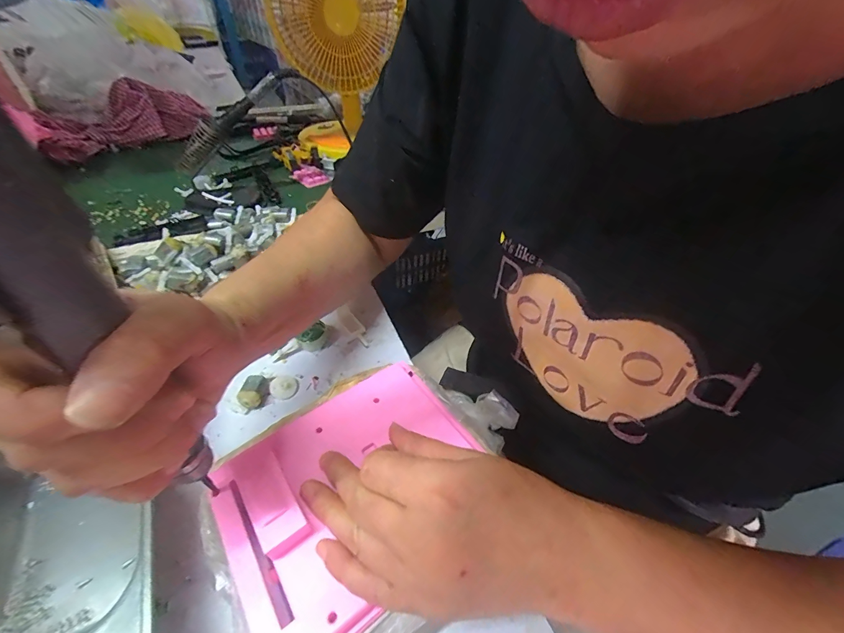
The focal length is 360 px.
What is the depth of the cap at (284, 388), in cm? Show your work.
Opposite edges: (268, 387), (299, 387)
Physical size ≈ 2.8 cm
Size in pixels = 299 − 268 = 31 px
Distance = focal length × physical size ÷ size in pixels = 360 × 2.8 ÷ 31 = 32.5 cm
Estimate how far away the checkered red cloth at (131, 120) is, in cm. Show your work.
Opposite edges: (38, 148), (207, 110)
Physical size ≈ 34.6 cm
Size in pixels = √((207 − 38)² + (148 − 110)²) = 173 px
Distance = focal length × physical size ÷ size in pixels = 360 × 34.6 ÷ 173 = 72.0 cm
